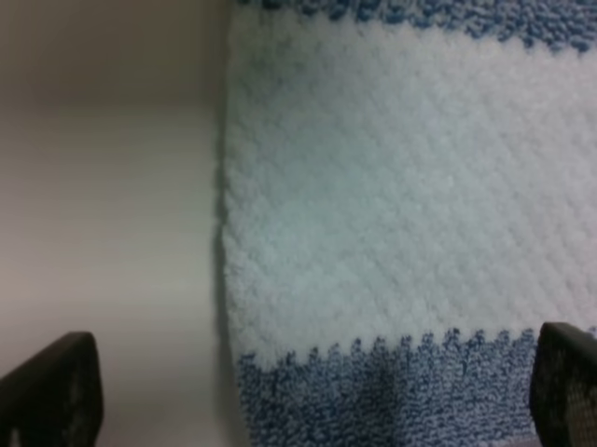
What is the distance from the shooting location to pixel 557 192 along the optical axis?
0.171 metres

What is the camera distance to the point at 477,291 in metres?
0.175

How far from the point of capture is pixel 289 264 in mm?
154

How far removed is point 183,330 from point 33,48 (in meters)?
0.085

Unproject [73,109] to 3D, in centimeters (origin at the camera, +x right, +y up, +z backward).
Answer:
(-5.7, 2.9, -14.4)

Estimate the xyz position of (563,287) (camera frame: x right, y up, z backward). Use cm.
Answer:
(8.3, -2.0, -18.1)

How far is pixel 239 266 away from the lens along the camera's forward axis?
6.04 inches

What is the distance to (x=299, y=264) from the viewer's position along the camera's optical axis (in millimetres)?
155

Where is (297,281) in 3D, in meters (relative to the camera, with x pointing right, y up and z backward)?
(-0.001, -0.016, -0.156)

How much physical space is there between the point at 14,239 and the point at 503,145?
0.136 metres

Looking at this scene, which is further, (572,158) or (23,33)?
(572,158)

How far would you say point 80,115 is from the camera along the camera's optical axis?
145 mm

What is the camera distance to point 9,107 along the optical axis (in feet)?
0.460

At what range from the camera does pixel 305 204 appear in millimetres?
153

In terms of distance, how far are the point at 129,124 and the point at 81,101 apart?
1.2cm

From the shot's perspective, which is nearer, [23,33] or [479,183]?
[23,33]

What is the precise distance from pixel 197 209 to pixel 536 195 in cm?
10.0

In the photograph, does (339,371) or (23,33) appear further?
(339,371)

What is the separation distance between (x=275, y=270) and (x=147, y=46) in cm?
6.6

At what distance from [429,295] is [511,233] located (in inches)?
1.22

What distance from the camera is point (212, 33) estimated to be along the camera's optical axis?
0.482 feet
